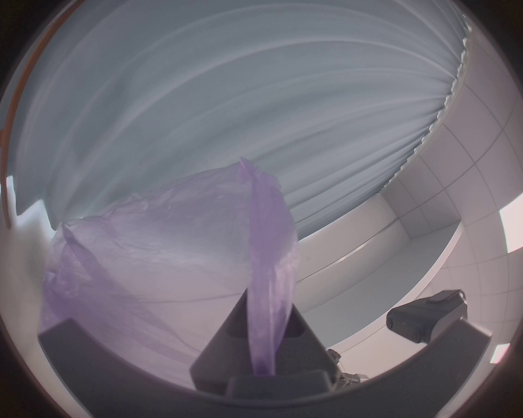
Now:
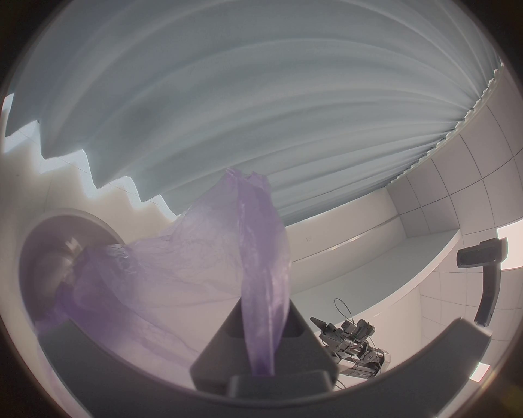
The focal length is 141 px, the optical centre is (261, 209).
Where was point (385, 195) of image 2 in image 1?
[381, 200]
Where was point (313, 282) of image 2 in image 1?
[319, 299]
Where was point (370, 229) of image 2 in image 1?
[370, 238]
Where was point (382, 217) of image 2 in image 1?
[382, 223]
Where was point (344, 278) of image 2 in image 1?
[350, 292]
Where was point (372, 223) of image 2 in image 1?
[372, 231]
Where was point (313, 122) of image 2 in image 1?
[265, 167]
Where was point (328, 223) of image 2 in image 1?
[326, 238]
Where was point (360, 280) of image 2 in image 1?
[368, 291]
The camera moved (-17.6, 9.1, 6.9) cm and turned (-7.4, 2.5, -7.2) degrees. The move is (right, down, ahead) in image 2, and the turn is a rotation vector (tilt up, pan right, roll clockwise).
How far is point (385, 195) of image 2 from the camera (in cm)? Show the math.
Same point in image 1: (381, 200)
Lens distortion: too large to triangulate
Depth ~ 206.8 cm
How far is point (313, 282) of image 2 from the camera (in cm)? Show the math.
Same point in image 1: (319, 299)
Lens distortion: too large to triangulate
Depth ~ 203.6 cm
